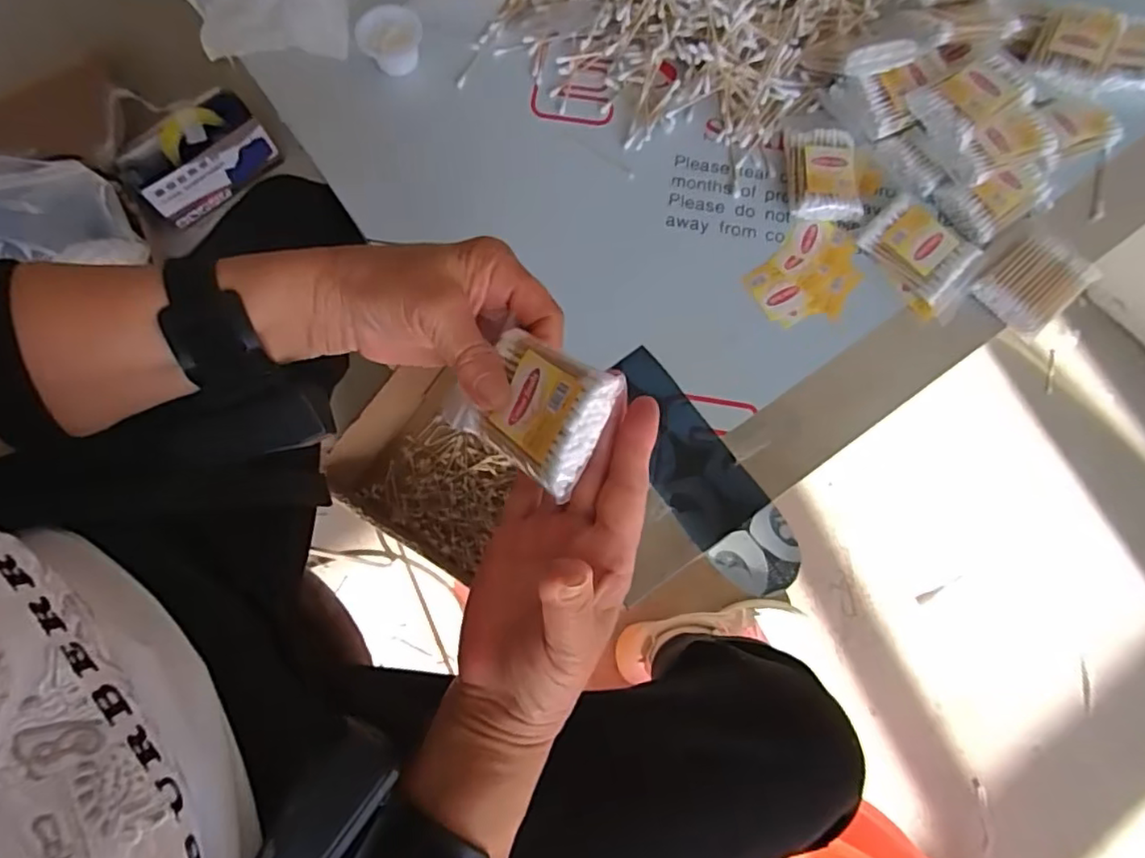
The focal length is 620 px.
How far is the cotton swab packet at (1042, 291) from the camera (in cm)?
46.9
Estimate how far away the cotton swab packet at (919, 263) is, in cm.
47.4
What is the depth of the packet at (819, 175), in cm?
49.2
